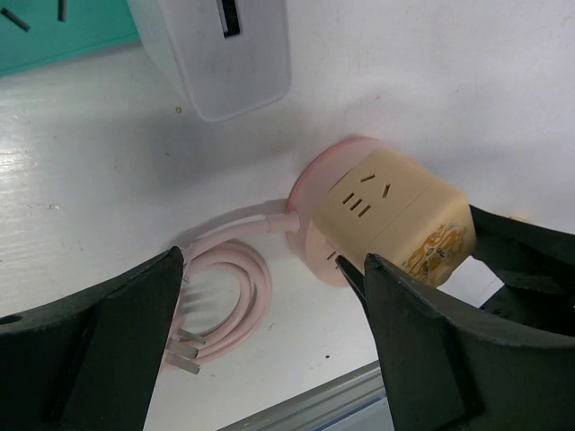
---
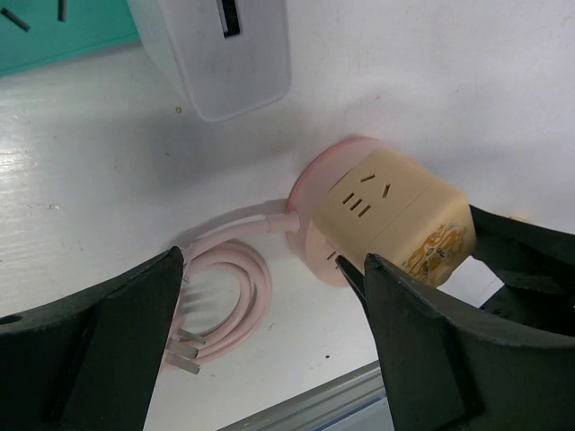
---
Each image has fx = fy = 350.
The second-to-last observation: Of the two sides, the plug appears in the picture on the right.
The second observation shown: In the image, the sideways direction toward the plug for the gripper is right.
